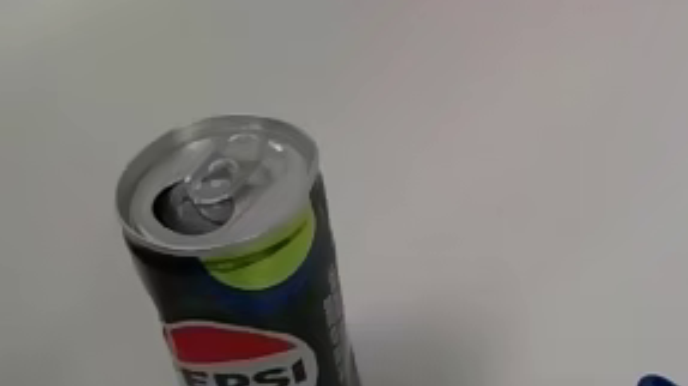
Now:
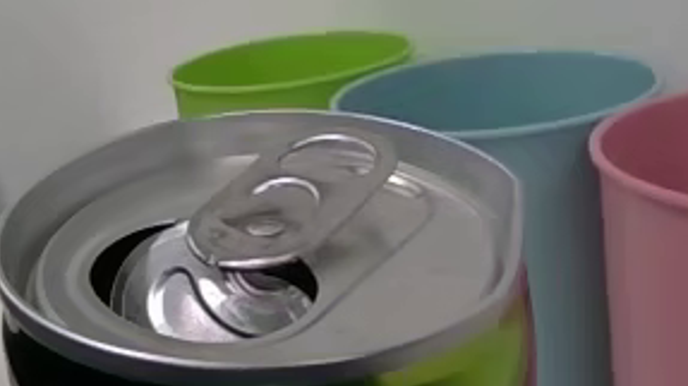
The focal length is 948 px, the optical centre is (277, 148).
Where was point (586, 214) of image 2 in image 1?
out of view
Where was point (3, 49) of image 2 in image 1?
out of view
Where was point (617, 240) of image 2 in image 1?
out of view
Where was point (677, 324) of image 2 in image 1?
out of view
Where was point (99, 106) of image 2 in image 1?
out of view
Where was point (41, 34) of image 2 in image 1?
out of view
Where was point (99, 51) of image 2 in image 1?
out of view
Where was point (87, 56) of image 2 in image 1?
out of view
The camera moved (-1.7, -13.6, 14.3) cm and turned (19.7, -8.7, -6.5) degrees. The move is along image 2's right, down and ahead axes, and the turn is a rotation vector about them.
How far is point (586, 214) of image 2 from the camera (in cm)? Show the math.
Same point in image 1: out of view, so can't triangulate
Estimated depth ≈ 40.6 cm
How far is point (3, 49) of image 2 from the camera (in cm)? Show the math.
Same point in image 1: out of view, so can't triangulate
Estimated depth ≈ 142.3 cm
